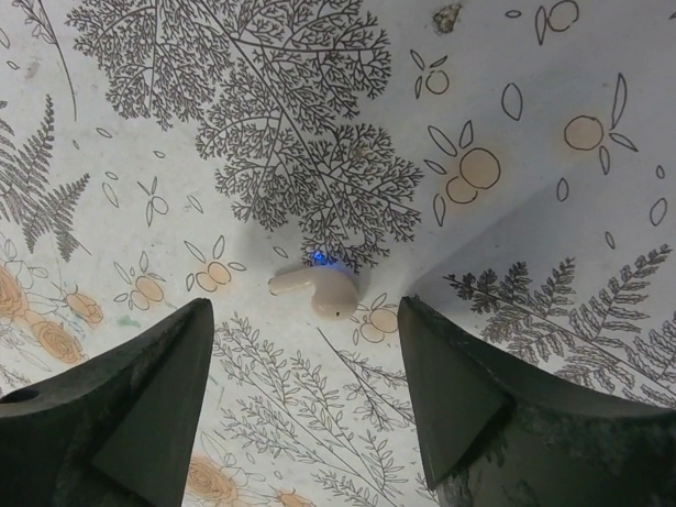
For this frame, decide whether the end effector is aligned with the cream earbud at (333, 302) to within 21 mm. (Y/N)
Y
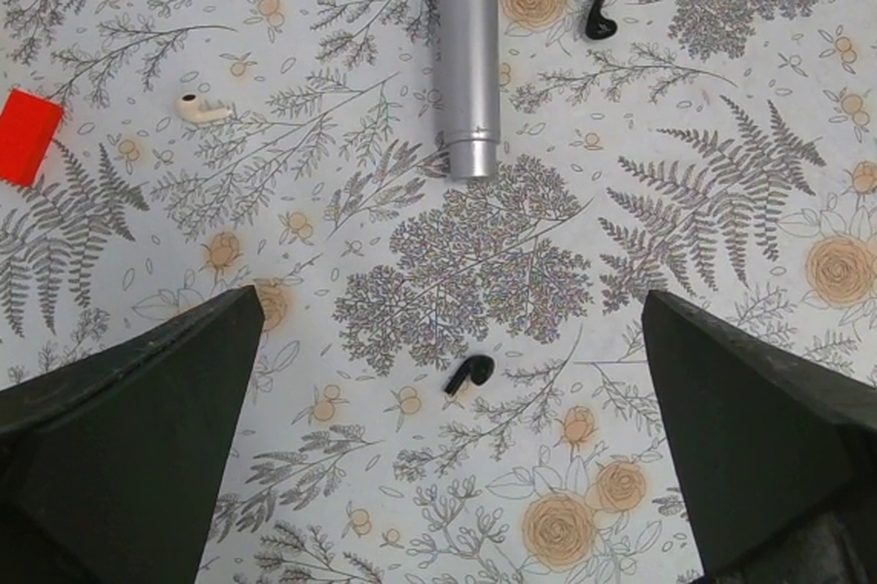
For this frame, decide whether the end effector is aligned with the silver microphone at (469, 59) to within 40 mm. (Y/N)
N
